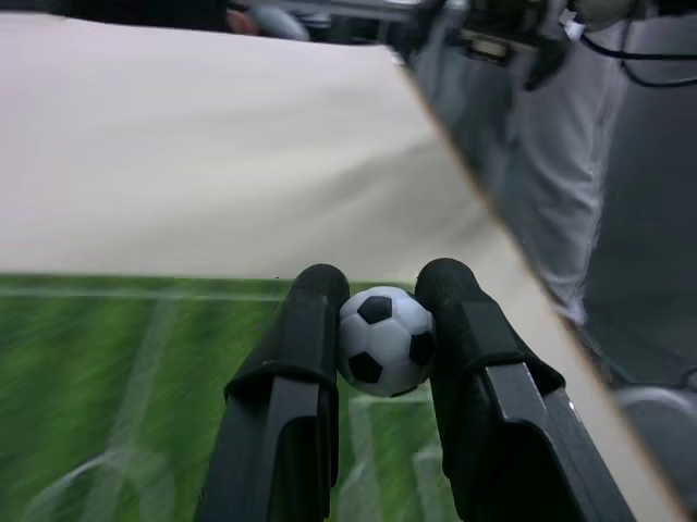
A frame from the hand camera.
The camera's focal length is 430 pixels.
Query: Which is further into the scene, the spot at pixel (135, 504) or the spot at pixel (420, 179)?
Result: the spot at pixel (420, 179)
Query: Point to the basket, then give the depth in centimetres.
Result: basket not found
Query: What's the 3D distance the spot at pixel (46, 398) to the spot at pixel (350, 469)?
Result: around 10 cm
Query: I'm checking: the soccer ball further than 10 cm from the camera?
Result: no
